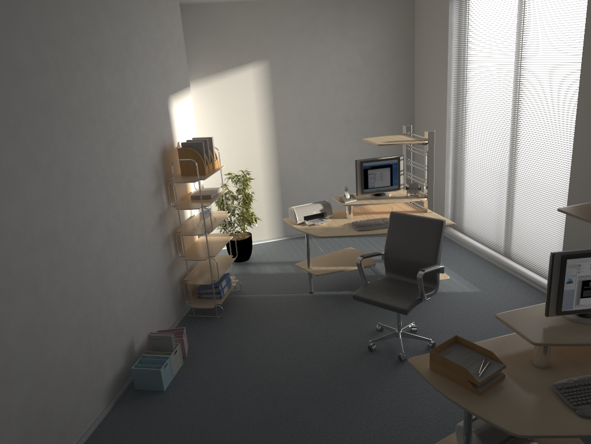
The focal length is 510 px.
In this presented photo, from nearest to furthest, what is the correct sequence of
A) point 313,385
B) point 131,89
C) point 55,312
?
point 55,312 < point 313,385 < point 131,89

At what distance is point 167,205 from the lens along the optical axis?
477cm

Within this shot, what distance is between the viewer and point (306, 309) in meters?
5.03

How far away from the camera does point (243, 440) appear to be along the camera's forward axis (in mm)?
3380

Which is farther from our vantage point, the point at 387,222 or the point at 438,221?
the point at 387,222

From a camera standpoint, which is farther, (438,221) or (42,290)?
(438,221)

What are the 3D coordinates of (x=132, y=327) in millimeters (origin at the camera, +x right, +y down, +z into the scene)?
(-1322, 854, 4150)

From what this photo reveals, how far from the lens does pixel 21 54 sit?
2958mm

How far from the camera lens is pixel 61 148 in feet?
10.8

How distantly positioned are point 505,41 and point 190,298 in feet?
13.6

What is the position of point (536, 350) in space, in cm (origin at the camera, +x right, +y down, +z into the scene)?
(127, 68, 270)

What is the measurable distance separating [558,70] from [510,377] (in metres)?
3.22

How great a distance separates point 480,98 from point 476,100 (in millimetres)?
109

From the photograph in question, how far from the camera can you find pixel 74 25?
3.43 metres

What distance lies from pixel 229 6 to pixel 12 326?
4419mm

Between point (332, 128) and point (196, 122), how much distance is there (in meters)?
1.75

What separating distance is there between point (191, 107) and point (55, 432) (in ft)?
10.9

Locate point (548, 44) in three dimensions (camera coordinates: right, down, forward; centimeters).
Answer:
(233, -164, 472)

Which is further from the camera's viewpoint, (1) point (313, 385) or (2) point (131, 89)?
(2) point (131, 89)

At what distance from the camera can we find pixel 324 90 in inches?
257

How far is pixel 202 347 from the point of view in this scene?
14.8ft

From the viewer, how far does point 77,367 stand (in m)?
3.44

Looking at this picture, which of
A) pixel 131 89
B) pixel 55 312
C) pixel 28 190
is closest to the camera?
pixel 28 190
